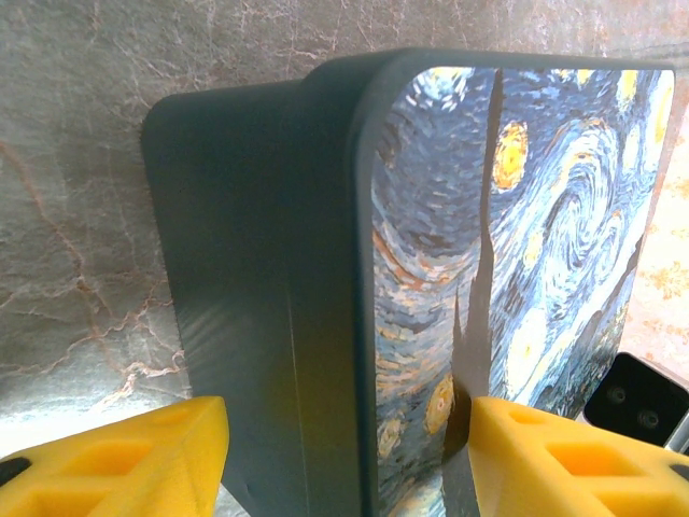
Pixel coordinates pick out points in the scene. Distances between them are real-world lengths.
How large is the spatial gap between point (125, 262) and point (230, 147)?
55mm

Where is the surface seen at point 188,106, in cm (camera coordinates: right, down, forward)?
(-3.0, -3.1, 8.5)

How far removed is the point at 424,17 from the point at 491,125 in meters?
0.119

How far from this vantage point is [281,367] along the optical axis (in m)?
0.075

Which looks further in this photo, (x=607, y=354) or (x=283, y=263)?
(x=607, y=354)

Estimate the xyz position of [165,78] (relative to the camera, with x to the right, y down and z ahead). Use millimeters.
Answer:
(-42, -44, 102)

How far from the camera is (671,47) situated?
0.445 metres

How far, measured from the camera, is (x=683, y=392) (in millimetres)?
188

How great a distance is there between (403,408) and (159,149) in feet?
0.241

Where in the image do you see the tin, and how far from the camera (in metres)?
(324, 269), 0.058 metres

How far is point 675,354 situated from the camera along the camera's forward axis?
60.7cm

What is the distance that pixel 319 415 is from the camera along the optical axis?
0.230 feet

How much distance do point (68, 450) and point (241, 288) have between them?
3.7 cm

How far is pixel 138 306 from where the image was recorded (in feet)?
0.362

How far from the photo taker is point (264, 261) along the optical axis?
0.070 metres

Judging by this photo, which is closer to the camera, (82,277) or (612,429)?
(82,277)

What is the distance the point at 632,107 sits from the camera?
0.398 ft

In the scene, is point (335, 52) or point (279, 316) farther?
point (335, 52)
